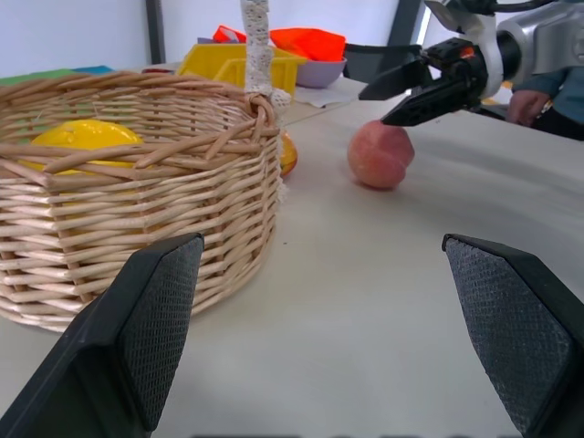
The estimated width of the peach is 6.1 cm.
